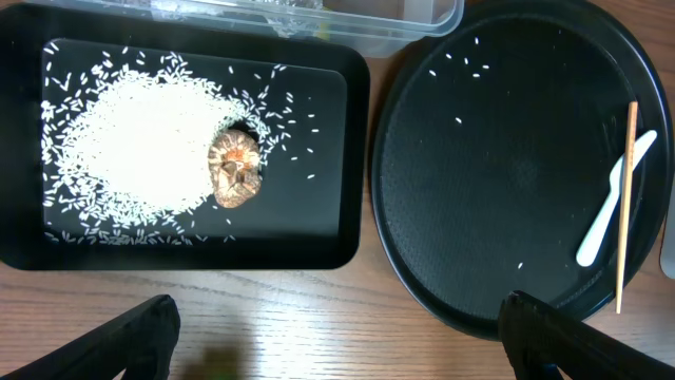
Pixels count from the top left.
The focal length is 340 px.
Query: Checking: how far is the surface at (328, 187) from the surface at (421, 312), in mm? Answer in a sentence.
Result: The straight-line distance between the surface at (328, 187) and the surface at (421, 312) is 167 mm.
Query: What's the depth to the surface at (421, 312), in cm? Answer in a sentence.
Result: Seen from the camera, the surface at (421, 312) lies at a depth of 36.0 cm.
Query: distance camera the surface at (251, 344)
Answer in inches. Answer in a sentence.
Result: The surface at (251, 344) lies at roughly 12.8 in from the camera.
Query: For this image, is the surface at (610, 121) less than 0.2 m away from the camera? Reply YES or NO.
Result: NO
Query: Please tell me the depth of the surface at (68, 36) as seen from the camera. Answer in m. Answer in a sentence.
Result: The distance from the camera to the surface at (68, 36) is 0.266 m.
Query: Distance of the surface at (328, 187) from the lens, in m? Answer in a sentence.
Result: Relative to the camera, the surface at (328, 187) sits at a depth of 0.325 m.
